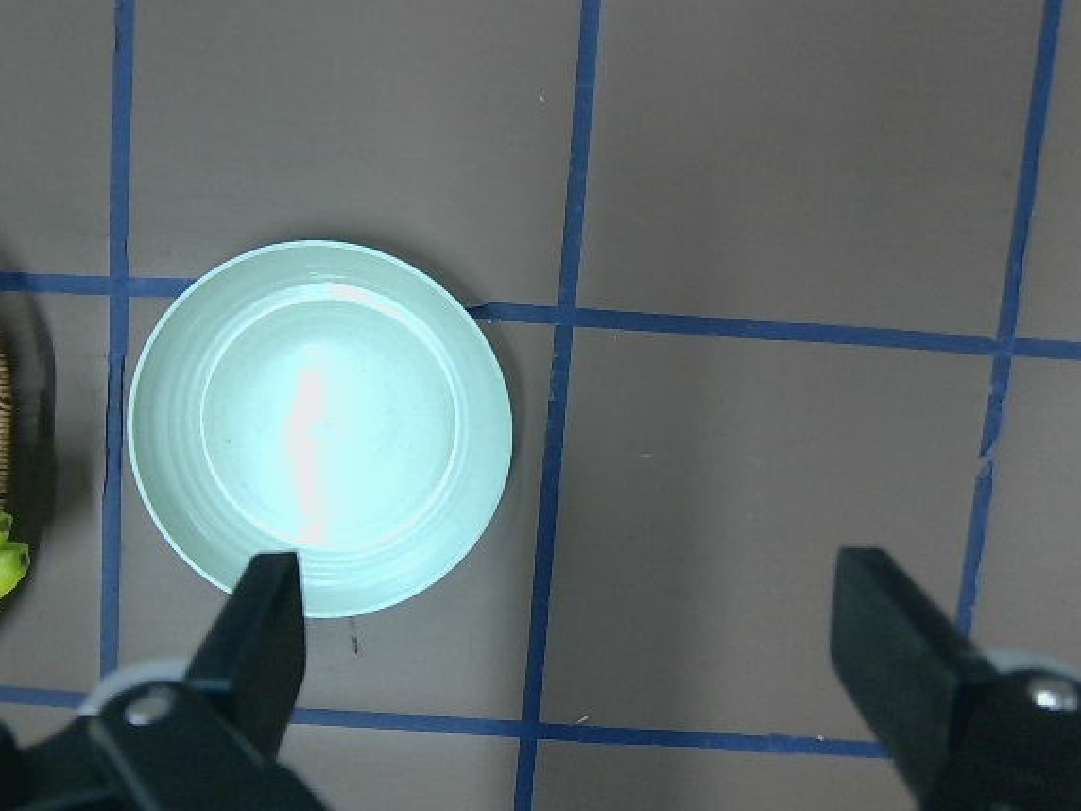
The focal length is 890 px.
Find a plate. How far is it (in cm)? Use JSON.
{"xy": [318, 409], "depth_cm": 47.6}
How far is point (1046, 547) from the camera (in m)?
0.50
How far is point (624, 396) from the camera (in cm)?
48.3
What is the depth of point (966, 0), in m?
0.46
